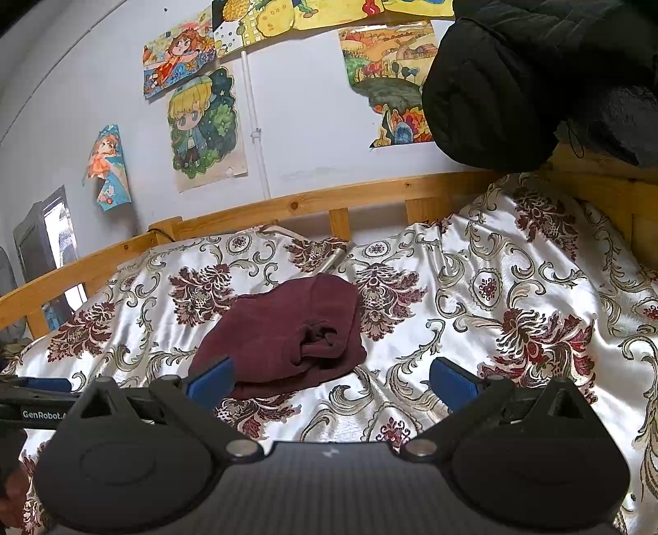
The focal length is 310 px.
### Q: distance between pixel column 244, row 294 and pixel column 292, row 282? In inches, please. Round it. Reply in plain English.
About 5 in apart.

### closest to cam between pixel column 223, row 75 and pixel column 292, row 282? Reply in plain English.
Pixel column 292, row 282 is closest.

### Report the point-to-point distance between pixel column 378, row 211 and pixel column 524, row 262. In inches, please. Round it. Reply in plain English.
That's roughly 16 in.

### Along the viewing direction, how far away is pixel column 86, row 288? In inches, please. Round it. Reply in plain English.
Pixel column 86, row 288 sits about 22 in away.

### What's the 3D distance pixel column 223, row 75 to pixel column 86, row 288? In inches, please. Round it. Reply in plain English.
Around 27 in, point to point.

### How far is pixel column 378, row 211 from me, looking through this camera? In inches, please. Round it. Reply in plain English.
Looks like 29 in.

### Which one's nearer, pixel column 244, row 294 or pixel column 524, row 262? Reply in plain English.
Closer: pixel column 524, row 262

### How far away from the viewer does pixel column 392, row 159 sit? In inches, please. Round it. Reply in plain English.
29 in.

